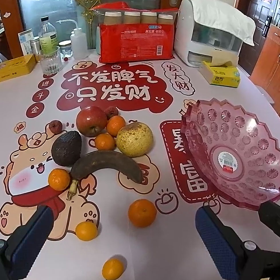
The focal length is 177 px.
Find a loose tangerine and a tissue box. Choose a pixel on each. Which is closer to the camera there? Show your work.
Loose tangerine: at (142, 213), depth ≈ 25.9 cm
Tissue box: at (221, 73), depth ≈ 48.7 cm
Depths: 25.9 < 48.7
Answer: loose tangerine
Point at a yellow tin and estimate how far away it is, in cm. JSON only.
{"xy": [15, 68], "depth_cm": 51.9}
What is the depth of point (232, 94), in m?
0.504
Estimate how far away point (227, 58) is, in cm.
47.2
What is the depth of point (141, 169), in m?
0.339
